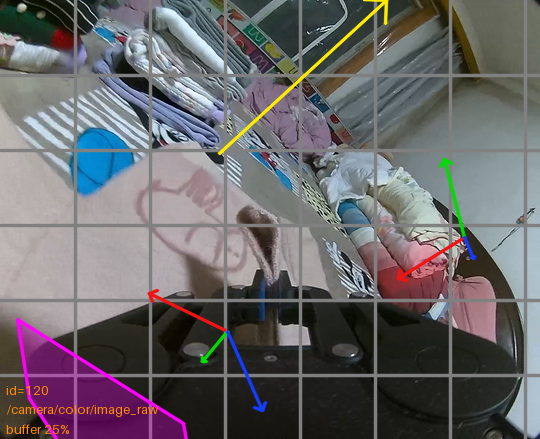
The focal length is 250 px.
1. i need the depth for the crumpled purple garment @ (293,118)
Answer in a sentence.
From the viewpoint of this photo, the crumpled purple garment @ (293,118) is 143 cm away.
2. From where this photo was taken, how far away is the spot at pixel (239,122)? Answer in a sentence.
From the viewpoint of this photo, the spot at pixel (239,122) is 86 cm away.
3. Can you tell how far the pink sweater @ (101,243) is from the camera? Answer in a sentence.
From the lens, the pink sweater @ (101,243) is about 15 cm away.
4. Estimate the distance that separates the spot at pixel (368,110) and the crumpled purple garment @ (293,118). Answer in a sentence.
Going straight from the spot at pixel (368,110) to the crumpled purple garment @ (293,118) covers 72 cm.
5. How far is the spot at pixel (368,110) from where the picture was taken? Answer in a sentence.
Seen from the camera, the spot at pixel (368,110) lies at a depth of 172 cm.
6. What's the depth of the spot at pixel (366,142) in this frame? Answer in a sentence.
As far as I can tell, the spot at pixel (366,142) is 188 cm from the camera.
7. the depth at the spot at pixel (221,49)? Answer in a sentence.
The distance between the lens and the spot at pixel (221,49) is 36 cm.
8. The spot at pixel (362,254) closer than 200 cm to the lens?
yep
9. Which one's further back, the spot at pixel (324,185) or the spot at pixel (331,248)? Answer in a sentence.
Between the spot at pixel (324,185) and the spot at pixel (331,248), the more distant from the lens is the spot at pixel (324,185).
